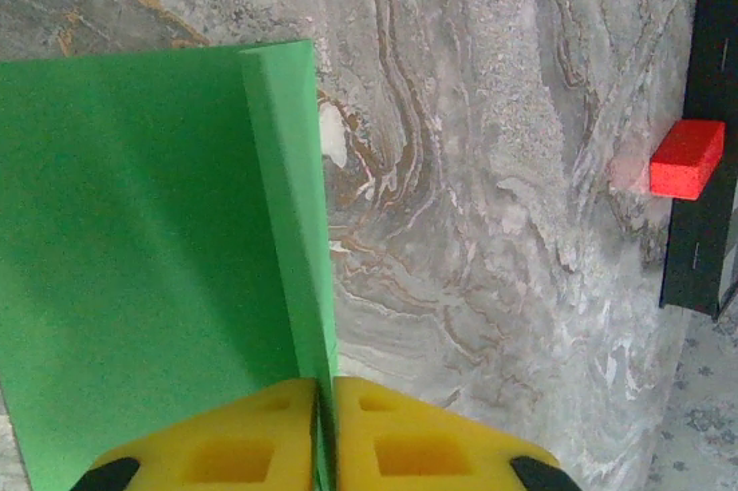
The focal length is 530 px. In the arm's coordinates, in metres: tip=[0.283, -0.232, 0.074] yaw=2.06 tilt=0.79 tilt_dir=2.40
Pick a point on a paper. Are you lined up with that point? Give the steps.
Paper: pixel (122, 249)
Going straight down, the gripper lands at: (210, 339)
Offset right in the picture ≈ -0.015 m
Offset up in the picture ≈ 0.023 m
Picture right, in the arm's axes = (cos(yaw), sin(yaw)) = (cos(2.06), sin(2.06)) = (-0.470, 0.883)
Picture up, in the arm's axes = (-sin(yaw), cos(yaw)) = (-0.883, -0.470)
Move = offset right × picture right + offset up × picture up = -0.015 × (-0.470, 0.883) + 0.023 × (-0.883, -0.470) = (-0.013, -0.024) m
Target = tip + move = (0.283, -0.232) + (-0.013, -0.024) = (0.270, -0.256) m
Distance to move = √((-0.013)² + (-0.024)²) = 0.027 m
Lined up (within 0.02 m)? 0.027 ≥ 0.02, so no
